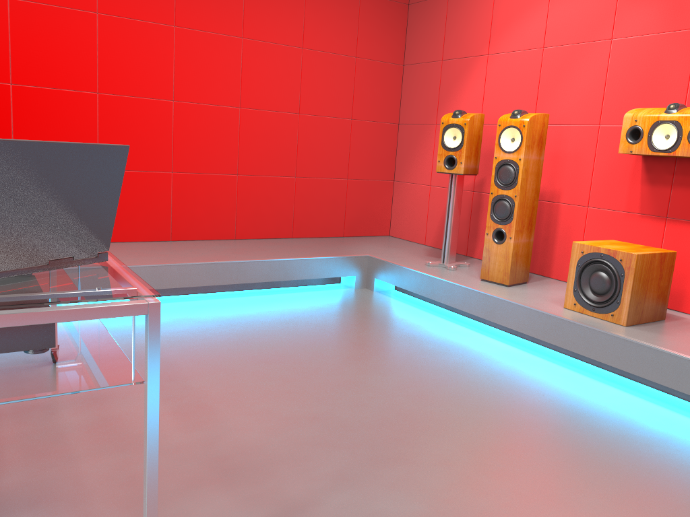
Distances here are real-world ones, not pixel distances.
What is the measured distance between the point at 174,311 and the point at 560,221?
250cm

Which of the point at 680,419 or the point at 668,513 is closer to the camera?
the point at 668,513

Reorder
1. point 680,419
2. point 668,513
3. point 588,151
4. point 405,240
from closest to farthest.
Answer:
point 668,513 → point 680,419 → point 588,151 → point 405,240

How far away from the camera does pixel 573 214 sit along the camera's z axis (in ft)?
12.5

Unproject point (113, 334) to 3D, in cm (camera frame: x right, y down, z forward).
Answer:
(-117, 39, 301)

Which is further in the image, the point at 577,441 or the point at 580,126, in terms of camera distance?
the point at 580,126

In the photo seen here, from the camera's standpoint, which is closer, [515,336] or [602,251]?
[602,251]

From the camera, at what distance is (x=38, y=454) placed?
1.86 m

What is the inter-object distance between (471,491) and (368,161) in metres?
3.70

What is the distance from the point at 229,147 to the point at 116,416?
107 inches

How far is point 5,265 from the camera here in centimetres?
120

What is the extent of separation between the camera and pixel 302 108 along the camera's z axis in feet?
15.6

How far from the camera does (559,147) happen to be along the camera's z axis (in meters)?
3.88

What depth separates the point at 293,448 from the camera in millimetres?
2007

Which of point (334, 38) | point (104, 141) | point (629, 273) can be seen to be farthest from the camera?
point (334, 38)

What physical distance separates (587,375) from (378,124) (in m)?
2.98

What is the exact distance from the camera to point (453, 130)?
3.93 meters

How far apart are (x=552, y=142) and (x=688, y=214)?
3.33 ft

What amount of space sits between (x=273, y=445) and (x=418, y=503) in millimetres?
538

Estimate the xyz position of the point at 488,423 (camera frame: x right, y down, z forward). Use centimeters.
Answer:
(56, 64, 231)

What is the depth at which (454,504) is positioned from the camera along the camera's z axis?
1749mm

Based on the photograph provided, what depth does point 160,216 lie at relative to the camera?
14.1 feet

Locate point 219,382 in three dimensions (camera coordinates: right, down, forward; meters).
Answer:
(-0.53, 0.52, 2.52)
